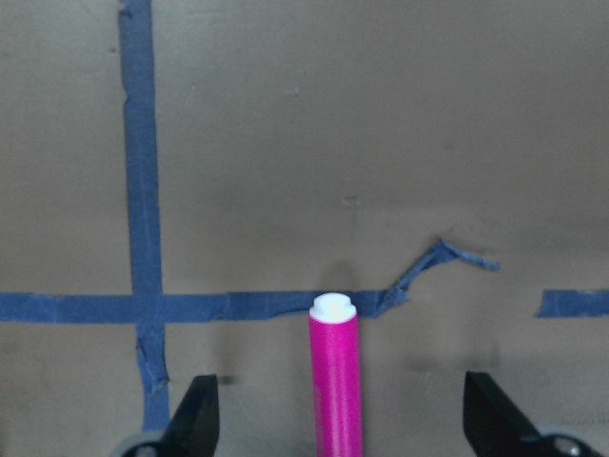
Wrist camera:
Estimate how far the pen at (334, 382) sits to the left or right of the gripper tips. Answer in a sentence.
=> I'd say 0.3 centimeters to the left.
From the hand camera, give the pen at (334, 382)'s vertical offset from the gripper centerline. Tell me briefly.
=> Just 1.1 centimeters up.
